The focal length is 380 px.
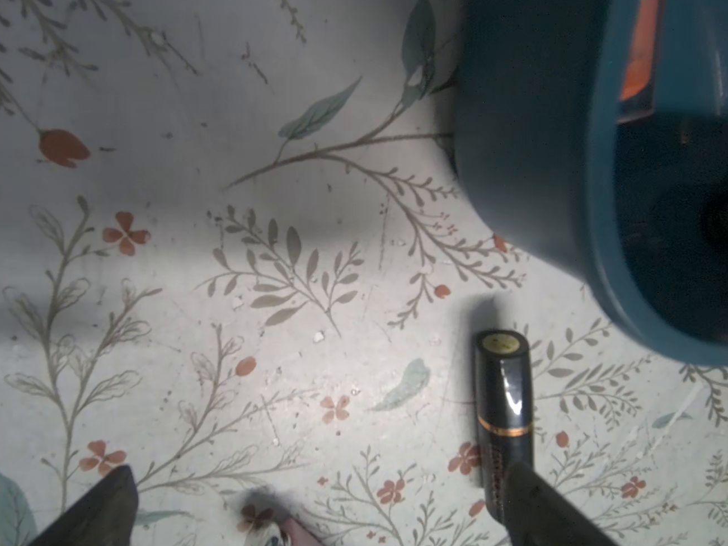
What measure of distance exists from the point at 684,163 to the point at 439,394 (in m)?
0.120

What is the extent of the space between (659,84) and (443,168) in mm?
78

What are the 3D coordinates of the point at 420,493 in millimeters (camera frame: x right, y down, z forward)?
(23, 90, 169)

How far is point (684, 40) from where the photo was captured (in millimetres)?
139

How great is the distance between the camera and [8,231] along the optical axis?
9.3 cm

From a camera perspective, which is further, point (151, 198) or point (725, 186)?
point (725, 186)

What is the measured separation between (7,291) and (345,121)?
4.35 inches

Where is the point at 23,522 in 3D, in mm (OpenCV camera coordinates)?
(-119, 82, 118)

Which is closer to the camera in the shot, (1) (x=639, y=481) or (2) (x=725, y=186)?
(2) (x=725, y=186)

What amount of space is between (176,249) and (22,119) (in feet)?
0.162

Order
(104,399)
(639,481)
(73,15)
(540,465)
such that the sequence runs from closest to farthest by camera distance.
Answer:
(73,15), (104,399), (540,465), (639,481)

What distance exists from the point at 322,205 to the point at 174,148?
4.6cm

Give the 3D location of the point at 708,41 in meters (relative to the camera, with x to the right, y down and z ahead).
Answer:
(0.114, -0.073, 0.142)

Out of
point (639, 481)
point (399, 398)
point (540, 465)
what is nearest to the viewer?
point (399, 398)

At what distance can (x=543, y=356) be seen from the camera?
16.7cm

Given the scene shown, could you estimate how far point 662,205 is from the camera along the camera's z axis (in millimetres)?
156

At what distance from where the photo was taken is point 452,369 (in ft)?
0.510

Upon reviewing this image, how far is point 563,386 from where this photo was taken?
6.91 inches

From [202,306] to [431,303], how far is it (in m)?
0.081

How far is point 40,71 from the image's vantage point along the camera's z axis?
3.40 inches

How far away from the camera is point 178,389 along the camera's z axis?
0.401 ft

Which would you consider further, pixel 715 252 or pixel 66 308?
pixel 715 252

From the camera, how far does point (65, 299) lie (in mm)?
103
